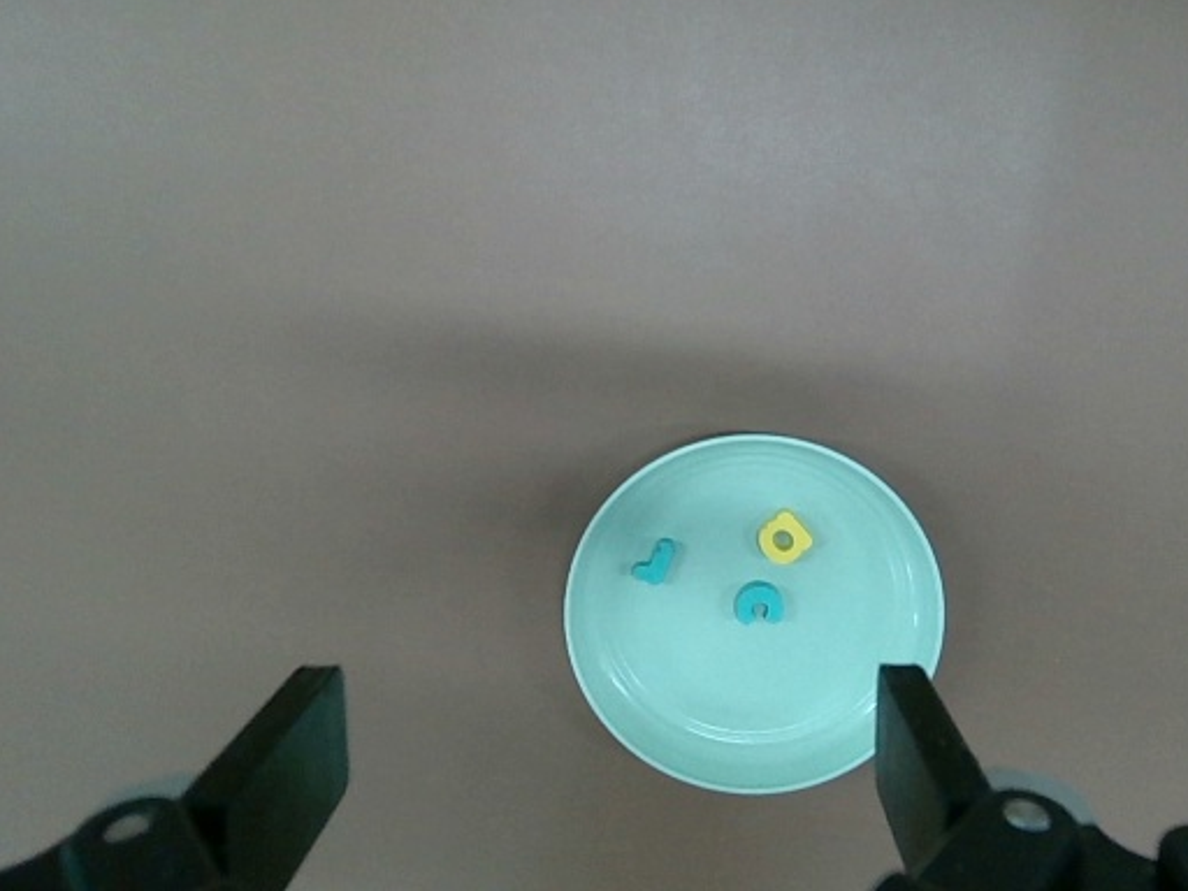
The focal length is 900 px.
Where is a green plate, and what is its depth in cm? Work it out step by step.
Pixel: (743, 706)
Endpoints: (640, 758), (860, 464)
Size in the image = sqrt((860 - 640)^2 + (758 - 464)^2) = 367 px
Actual size: about 19.7 cm
Distance = focal length * actual size / size in the image = 900 * 19.7 / 367 = 48.3 cm
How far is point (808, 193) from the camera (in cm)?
46.2
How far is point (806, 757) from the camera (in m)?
0.48
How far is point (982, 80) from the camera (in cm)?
45.1
